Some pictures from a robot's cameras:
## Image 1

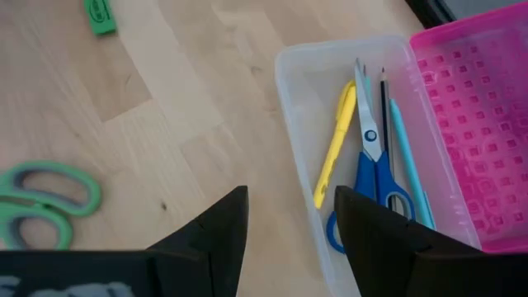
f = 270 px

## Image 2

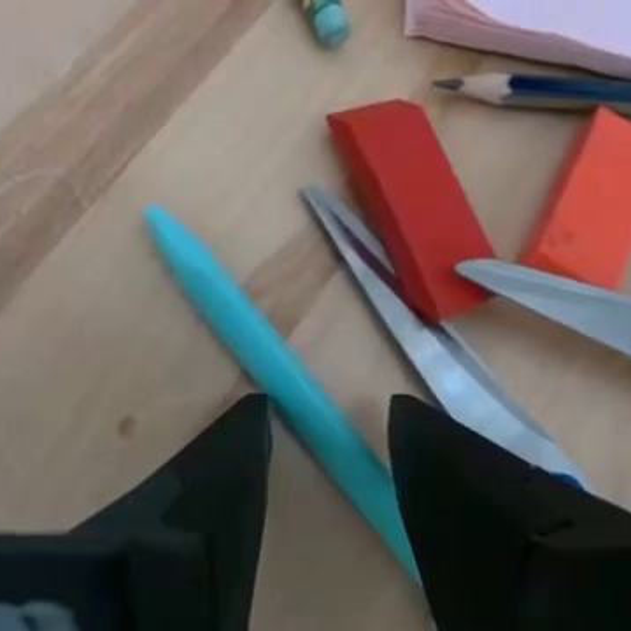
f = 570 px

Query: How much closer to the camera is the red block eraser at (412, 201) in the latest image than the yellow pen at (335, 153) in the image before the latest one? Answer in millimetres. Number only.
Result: 126
